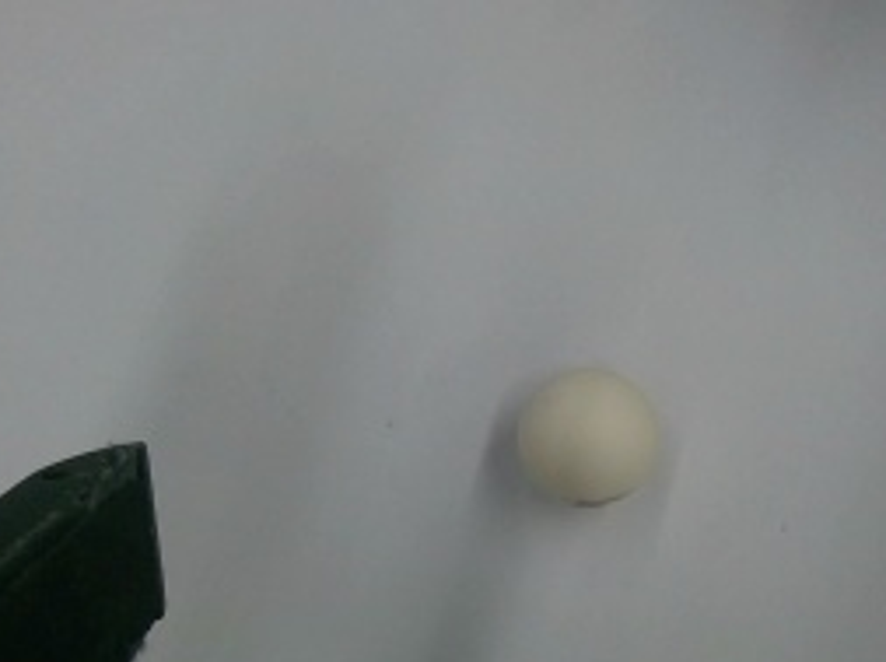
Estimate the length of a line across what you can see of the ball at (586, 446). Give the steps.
Real size ≈ 3.8 cm
Opposite edges: (551, 376), (612, 498)
Size in the image = sqrt((612 - 551)^2 + (498 - 376)^2) = 136 px
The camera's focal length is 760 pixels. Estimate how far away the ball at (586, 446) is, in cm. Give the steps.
Distance = focal length * real size / size in the image = 760 * 3.8 / 136 = 21.2 cm
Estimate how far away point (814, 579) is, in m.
0.223
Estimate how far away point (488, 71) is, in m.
0.277
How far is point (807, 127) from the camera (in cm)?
25.9
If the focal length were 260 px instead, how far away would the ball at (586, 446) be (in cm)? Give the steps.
Distance = focal length * real size / size in the image = 260 * 3.8 / 136 = 7.3 cm
